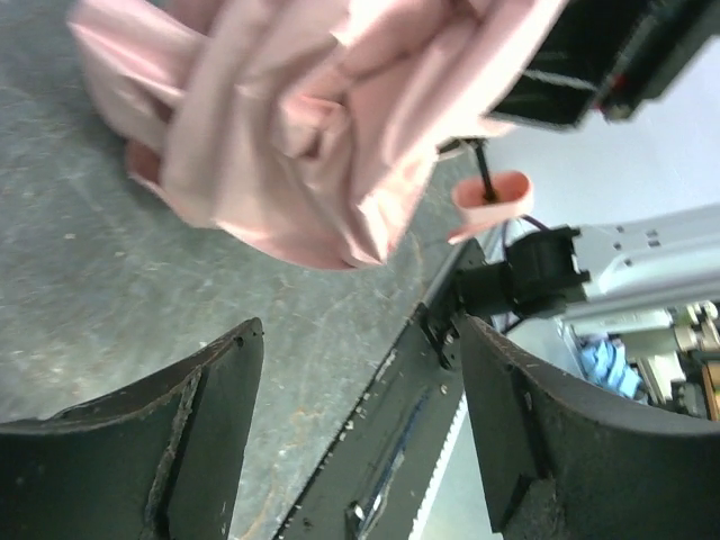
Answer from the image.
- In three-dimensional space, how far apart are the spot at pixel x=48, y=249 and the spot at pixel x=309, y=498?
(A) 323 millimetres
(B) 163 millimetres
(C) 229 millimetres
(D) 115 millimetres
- C
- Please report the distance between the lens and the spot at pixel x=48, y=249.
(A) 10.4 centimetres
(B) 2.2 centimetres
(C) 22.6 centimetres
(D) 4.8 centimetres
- C
